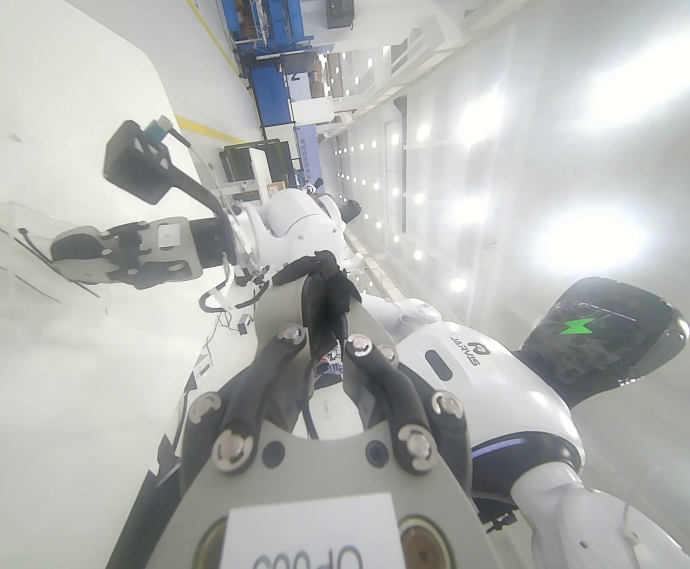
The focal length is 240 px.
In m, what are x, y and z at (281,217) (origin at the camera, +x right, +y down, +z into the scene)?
(-0.064, -0.084, 0.307)

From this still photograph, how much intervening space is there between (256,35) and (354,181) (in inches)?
143.57

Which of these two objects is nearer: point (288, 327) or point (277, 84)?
point (288, 327)

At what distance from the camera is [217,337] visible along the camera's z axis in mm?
2068

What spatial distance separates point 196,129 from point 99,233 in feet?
9.212

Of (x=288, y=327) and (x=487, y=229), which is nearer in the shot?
(x=288, y=327)

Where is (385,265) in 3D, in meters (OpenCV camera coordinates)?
(1.560, -0.506, 7.005)

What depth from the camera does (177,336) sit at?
468 millimetres

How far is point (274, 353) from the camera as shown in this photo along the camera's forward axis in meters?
0.087

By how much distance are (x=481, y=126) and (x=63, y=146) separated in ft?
17.636

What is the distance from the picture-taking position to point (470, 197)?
453.0 centimetres

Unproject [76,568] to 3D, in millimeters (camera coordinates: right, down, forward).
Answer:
(-255, 284, 239)

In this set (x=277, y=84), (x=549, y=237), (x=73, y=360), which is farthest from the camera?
(x=277, y=84)

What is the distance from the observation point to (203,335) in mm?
566

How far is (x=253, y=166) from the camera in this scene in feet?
6.525

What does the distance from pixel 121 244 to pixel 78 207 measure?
16.3 centimetres

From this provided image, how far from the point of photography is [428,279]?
5.909 m

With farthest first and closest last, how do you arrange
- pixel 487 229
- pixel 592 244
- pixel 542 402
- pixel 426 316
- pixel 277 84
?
pixel 277 84 → pixel 487 229 → pixel 592 244 → pixel 426 316 → pixel 542 402

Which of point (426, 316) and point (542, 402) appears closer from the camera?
point (542, 402)

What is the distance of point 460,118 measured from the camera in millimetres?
4426

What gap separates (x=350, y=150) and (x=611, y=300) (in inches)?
284.65

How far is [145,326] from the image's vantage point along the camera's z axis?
0.394 meters

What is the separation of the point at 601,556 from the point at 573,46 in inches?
194.12
